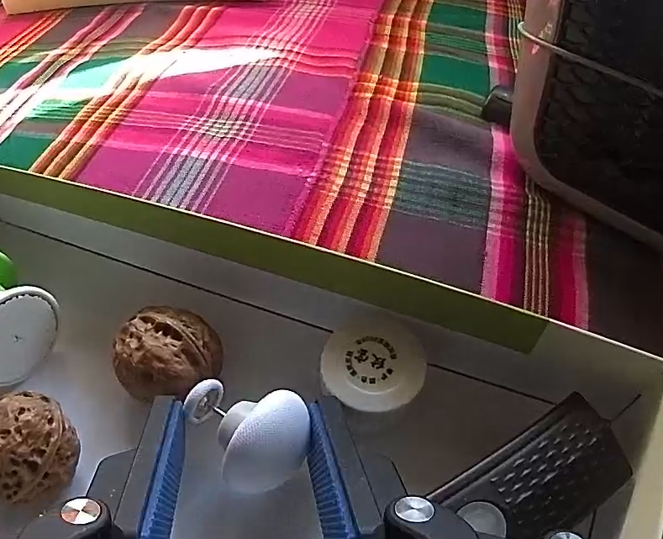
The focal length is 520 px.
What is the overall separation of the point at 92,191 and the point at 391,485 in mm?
119

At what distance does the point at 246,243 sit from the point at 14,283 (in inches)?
3.35

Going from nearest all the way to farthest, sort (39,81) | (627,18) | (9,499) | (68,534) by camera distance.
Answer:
(68,534) < (9,499) < (627,18) < (39,81)

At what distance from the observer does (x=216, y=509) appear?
0.392 ft

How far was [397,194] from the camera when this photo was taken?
7.53 inches

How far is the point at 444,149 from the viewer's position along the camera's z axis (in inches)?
8.18

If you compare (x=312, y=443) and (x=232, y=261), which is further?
(x=232, y=261)

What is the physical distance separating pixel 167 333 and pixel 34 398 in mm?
39

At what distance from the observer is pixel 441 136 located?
21.2 centimetres

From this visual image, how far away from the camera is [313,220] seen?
0.597ft

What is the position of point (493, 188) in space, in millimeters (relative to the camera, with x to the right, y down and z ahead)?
(63, -31, 193)

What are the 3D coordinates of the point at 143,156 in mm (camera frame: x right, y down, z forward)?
(-78, -48, 205)

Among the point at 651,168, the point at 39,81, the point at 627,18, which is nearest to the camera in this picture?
the point at 627,18

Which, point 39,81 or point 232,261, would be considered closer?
point 232,261

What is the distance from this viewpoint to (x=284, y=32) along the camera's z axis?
0.903 ft

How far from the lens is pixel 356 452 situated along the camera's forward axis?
0.10 m

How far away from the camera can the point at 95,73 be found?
25.5 cm

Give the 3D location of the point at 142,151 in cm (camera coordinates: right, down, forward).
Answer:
(-8.0, -5.1, 20.7)

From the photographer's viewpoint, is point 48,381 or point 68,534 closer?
point 68,534

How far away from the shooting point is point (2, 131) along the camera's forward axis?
0.742 ft

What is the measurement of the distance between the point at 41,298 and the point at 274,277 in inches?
2.67

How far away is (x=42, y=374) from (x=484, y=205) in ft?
0.54

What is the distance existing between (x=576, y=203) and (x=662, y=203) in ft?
0.12
